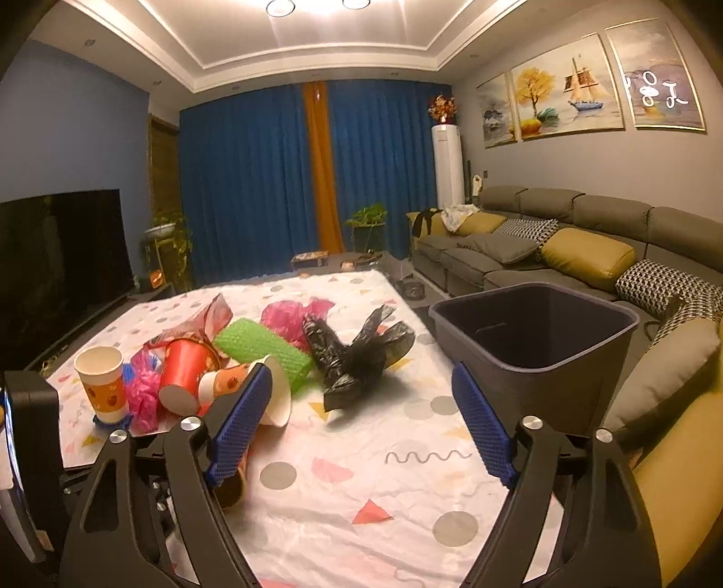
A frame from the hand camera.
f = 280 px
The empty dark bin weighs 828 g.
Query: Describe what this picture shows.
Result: A two-fingered gripper faces a living-room table strewn with cups and crumpled bags, with an open bin beside a long sofa.
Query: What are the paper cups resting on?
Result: The paper cups are on a table covered with a white patterned cloth.
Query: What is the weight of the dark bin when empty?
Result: 828 g
Query: In this picture, how far from the camera is the bin at x=543, y=343? (Unit: meters) Leave out the unit.
Result: 0.37
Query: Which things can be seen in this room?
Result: There are paper cups, crumpled plastic bags, a green net-like item, a dark bin, a sofa with cushions, a television, curtains, plants and framed pictures.
Query: is the spot at x=583, y=424 further away than 0.16 m from cam
Result: Yes.
Query: What's the distance from my viewpoint to the spot at x=149, y=298? (Unit: meters) Leave out the unit.
Result: 1.62
